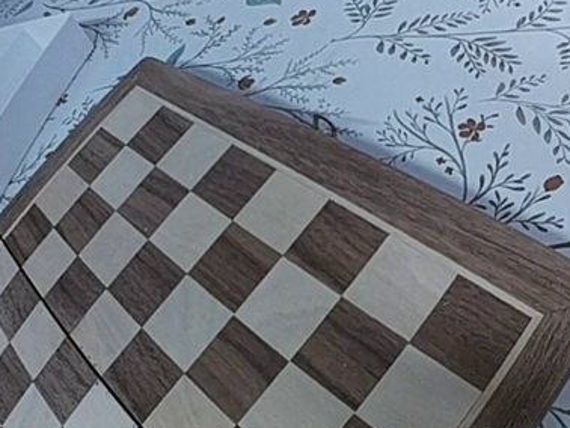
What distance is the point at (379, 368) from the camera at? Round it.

About 16 centimeters

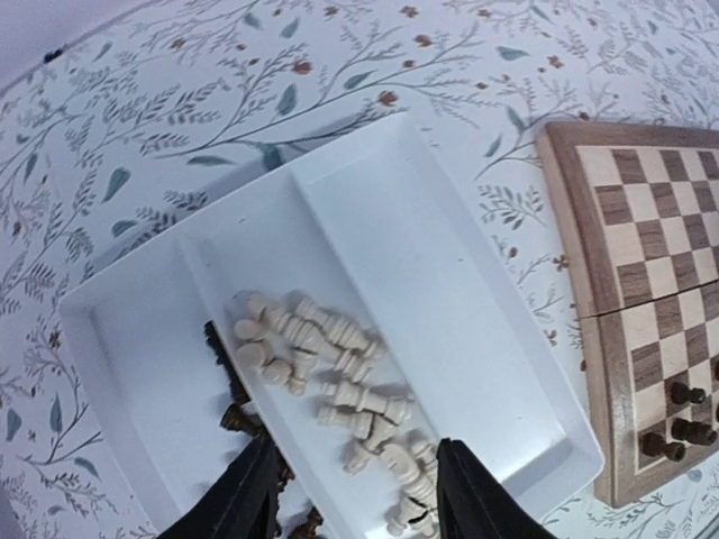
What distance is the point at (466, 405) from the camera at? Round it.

About 22 centimeters

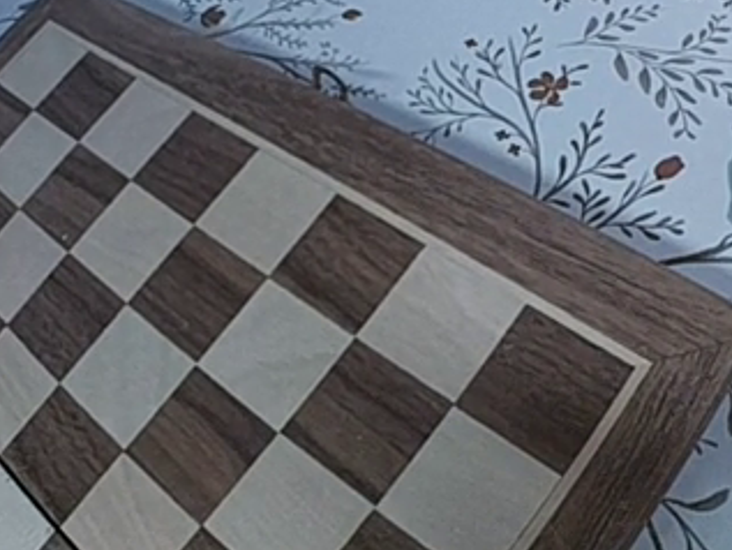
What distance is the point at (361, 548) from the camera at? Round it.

About 17 centimeters

